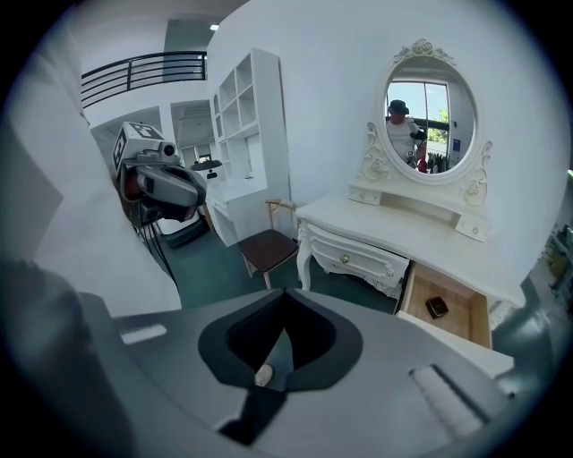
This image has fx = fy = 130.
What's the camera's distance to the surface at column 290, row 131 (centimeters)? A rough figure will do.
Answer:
Maybe 101 centimeters.
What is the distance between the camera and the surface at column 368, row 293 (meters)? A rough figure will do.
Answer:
1.00 meters or so.
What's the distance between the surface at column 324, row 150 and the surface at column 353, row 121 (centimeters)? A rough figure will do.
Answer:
The distance is about 28 centimeters.
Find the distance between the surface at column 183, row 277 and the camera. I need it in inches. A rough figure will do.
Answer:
Roughly 52 inches from the viewpoint.
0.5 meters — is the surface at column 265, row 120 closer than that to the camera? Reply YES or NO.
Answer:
NO
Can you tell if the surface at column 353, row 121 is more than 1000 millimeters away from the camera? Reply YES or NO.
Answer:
NO
